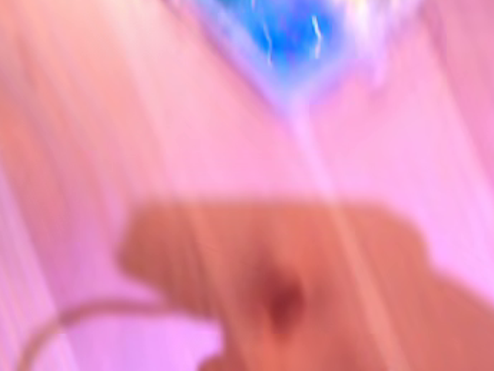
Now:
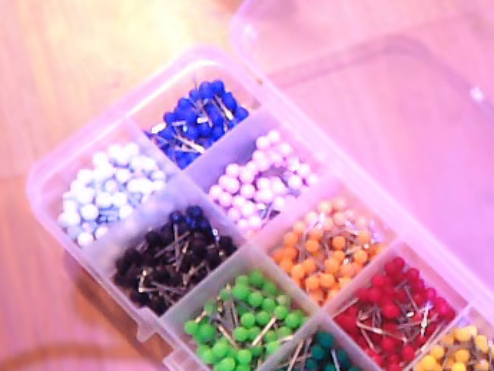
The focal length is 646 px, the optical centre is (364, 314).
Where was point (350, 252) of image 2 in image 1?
out of view
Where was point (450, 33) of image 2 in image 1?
out of view
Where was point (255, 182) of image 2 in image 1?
out of view
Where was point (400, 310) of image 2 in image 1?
out of view
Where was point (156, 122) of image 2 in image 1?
out of view
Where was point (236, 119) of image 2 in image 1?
out of view
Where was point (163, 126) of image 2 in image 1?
out of view
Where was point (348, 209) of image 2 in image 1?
out of view
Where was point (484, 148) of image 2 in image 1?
out of view
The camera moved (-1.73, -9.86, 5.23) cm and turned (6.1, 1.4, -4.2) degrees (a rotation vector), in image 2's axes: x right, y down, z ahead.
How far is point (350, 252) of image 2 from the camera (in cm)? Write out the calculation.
Same point in image 1: out of view, so can't triangulate
Depth by eye ≈ 17.4 cm
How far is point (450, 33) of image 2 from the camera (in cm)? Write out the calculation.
Same point in image 1: out of view, so can't triangulate
Depth by eye ≈ 20.1 cm
